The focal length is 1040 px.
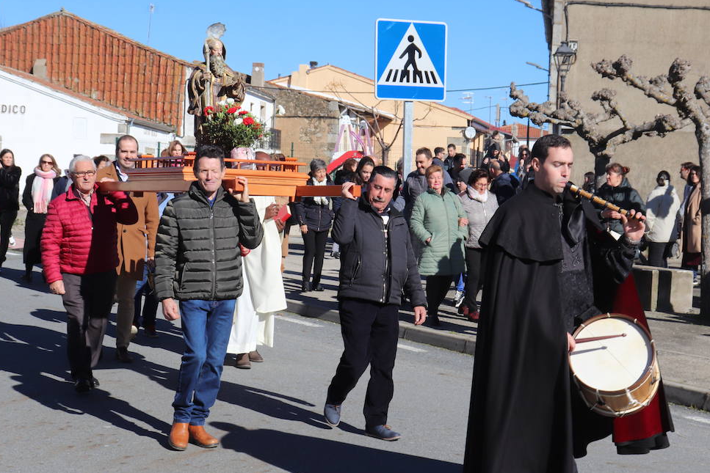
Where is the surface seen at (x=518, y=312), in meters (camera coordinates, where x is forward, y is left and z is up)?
(5.19, -0.82, -0.38)

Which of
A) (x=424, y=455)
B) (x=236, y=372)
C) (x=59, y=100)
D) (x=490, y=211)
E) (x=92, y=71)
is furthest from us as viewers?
(x=92, y=71)

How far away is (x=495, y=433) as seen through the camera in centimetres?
515

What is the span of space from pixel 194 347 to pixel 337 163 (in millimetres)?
10832

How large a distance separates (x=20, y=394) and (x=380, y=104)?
216 feet

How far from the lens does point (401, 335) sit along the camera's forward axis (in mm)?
11883

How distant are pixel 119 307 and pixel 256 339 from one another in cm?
136

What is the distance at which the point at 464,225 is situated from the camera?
40.9 ft

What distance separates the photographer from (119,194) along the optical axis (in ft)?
27.4

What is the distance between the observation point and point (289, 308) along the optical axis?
13835 mm

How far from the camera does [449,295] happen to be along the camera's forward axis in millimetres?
15393

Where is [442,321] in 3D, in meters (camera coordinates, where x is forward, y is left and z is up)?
(12.56, -1.05, -1.03)

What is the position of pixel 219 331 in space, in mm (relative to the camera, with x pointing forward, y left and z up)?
(6952, 902, -632)

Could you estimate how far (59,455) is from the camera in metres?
6.60

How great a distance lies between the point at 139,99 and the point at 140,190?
40828 millimetres

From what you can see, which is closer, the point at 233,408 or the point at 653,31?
the point at 233,408

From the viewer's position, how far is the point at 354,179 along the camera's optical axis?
13003 millimetres

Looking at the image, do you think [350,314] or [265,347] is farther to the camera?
[265,347]

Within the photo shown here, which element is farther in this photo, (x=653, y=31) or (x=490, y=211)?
(x=653, y=31)

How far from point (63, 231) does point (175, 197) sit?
1.91 m

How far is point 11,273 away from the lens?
56.7 feet

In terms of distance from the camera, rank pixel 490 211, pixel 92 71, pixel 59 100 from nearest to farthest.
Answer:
1. pixel 490 211
2. pixel 59 100
3. pixel 92 71

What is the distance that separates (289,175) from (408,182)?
6215mm
